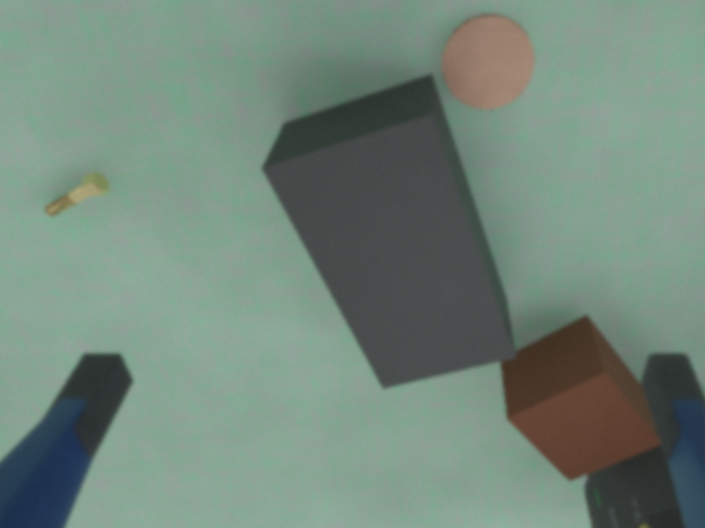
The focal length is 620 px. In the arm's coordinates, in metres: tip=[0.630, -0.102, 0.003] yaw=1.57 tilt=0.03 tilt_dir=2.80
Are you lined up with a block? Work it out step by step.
Block: pixel (394, 231)
Where the gripper would land: (402, 185)
Offset right in the image ≈ -0.003 m
Offset up in the image ≈ -0.014 m
Image right, in the arm's axes = (cos(yaw), sin(yaw)) = (cos(1.57), sin(1.57)) = (0.001, 1.000)
Image up, in the arm's axes = (-sin(yaw), cos(yaw)) = (-1.000, 0.001)
Move = offset right × image right + offset up × image up = -0.003 × (0.001, 1.000) + (-0.014) × (-1.000, 0.001) = (0.014, -0.003) m
Target = tip + move = (0.630, -0.102) + (0.014, -0.003) = (0.644, -0.105) m
Distance to move = √(0.014² + (-0.003)²) = 0.014 m
Lined up (within 0.02 m)? 0.014 < 0.02, so yes
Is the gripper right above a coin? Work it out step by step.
Coin: pixel (487, 62)
Where the gripper would land: (402, 185)
Offset right in the image ≈ 0.022 m
Offset up in the image ≈ 0.022 m
Image right, in the arm's axes = (cos(yaw), sin(yaw)) = (cos(1.57), sin(1.57)) = (0.001, 1.000)
Image up, in the arm's axes = (-sin(yaw), cos(yaw)) = (-1.000, 0.001)
Move = offset right × image right + offset up × image up = 0.022 × (0.001, 1.000) + 0.022 × (-1.000, 0.001) = (-0.022, 0.022) m
Target = tip + move = (0.630, -0.102) + (-0.022, 0.022) = (0.608, -0.080) m
Distance to move = √((-0.022)² + 0.022²) = 0.031 m
Lined up (within 0.02 m)? 0.031 ≥ 0.02, so no
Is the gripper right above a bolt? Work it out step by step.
Bolt: pixel (79, 194)
Where the gripper would land: (402, 185)
Offset right in the image ≈ -0.099 m
Offset up in the image ≈ -0.016 m
Image right, in the arm's axes = (cos(yaw), sin(yaw)) = (cos(1.57), sin(1.57)) = (0.001, 1.000)
Image up, in the arm's axes = (-sin(yaw), cos(yaw)) = (-1.000, 0.001)
Move = offset right × image right + offset up × image up = -0.099 × (0.001, 1.000) + (-0.016) × (-1.000, 0.001) = (0.016, -0.099) m
Target = tip + move = (0.630, -0.102) + (0.016, -0.099) = (0.646, -0.201) m
Distance to move = √(0.016² + (-0.099)²) = 0.100 m
Lined up (within 0.02 m)? 0.100 ≥ 0.02, so no
